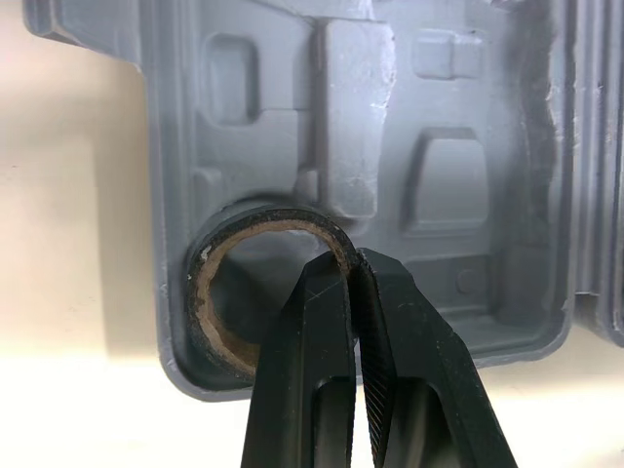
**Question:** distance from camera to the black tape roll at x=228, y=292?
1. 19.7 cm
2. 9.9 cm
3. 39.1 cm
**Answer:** 2

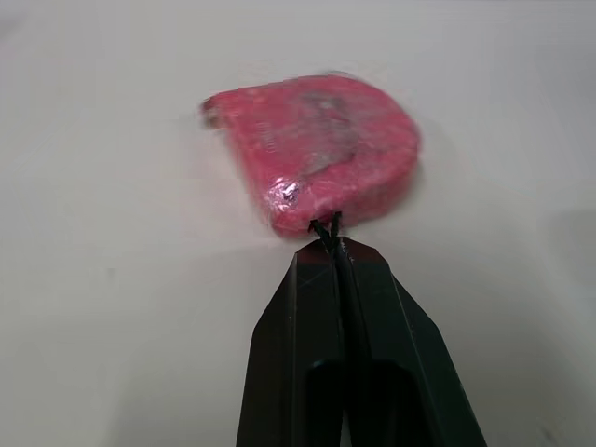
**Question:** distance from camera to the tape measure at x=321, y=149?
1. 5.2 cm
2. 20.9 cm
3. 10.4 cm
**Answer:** 3

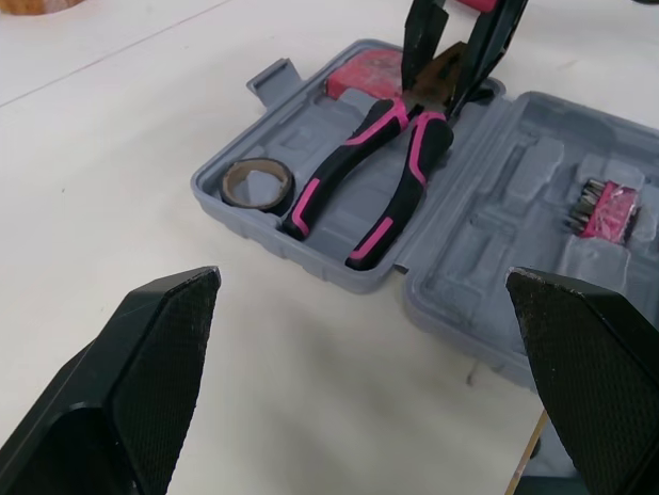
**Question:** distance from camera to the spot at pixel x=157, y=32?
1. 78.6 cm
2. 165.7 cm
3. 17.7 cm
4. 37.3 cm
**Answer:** 4

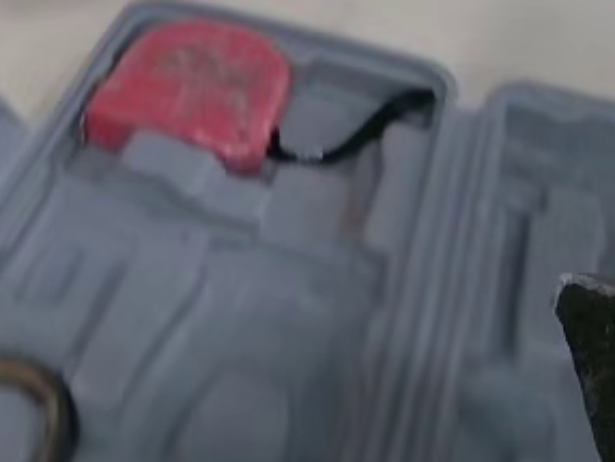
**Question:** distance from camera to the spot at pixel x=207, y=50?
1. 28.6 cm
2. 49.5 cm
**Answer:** 1

